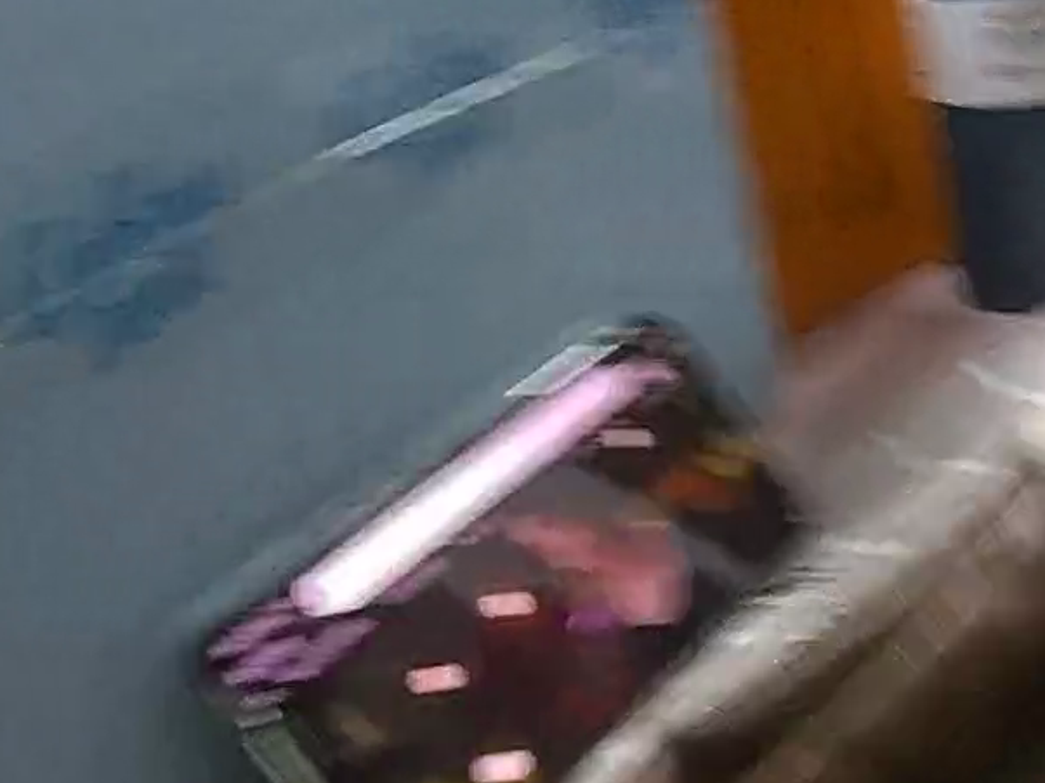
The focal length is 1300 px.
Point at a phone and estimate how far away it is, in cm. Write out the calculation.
Pixel: (427, 679)
Edge pixels: (413, 481), (613, 726)
Span in the image = √((613 − 413)² + (726 − 481)²) = 316 px
Real span ≈ 6.7 cm
Depth = focal length × real span / span in the image = 1300 × 6.7 / 316 = 27.6 cm
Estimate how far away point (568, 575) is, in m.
0.284
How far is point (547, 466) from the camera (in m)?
0.293
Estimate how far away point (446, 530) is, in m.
0.272
